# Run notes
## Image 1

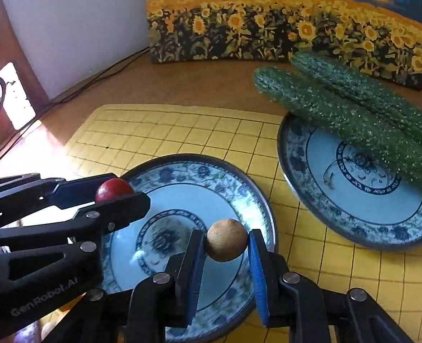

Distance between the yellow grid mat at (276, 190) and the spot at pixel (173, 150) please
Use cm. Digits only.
10.6
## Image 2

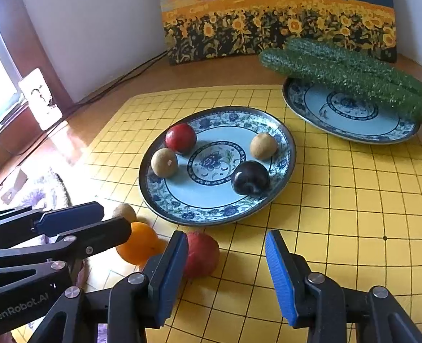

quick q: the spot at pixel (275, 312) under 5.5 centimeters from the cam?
no
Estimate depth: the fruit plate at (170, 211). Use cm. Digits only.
17.8
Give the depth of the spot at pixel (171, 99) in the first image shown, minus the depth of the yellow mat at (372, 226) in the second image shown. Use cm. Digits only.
15.2
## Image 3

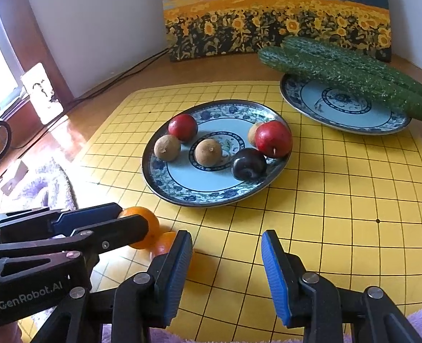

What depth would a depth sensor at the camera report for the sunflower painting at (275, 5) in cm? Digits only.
33.6
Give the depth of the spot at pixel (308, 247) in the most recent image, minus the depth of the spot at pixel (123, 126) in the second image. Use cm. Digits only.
-17.7
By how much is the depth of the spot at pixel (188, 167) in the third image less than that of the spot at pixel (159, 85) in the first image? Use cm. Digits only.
10.4
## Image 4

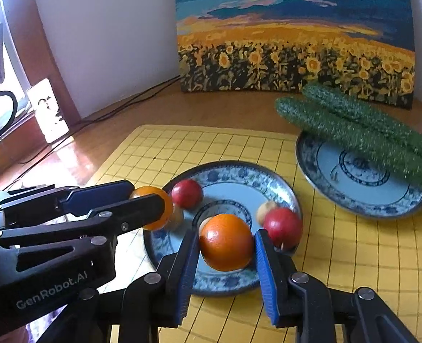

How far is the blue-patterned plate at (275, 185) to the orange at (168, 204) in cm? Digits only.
11.3
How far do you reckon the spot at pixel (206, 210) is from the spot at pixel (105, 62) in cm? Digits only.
47.0
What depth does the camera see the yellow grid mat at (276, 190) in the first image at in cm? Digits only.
16.8
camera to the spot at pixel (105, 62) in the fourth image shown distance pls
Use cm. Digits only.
45.9
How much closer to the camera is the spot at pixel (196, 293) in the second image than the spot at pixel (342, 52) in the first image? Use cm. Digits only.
12.0
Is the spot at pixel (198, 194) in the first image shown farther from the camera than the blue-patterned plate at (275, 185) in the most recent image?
no
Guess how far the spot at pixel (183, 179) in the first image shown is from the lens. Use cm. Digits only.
18.3
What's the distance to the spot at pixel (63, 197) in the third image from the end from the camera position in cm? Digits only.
23.1
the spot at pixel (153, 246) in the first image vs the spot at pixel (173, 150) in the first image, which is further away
spot at pixel (173, 150) in the first image
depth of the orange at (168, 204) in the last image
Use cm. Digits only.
15.3
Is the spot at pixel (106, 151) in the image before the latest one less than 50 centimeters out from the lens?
yes
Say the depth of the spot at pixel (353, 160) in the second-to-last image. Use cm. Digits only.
17.9
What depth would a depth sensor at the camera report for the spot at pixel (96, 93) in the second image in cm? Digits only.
49.8
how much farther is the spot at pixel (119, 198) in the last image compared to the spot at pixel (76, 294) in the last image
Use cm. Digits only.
9.4
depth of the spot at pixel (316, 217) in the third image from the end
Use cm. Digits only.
15.2
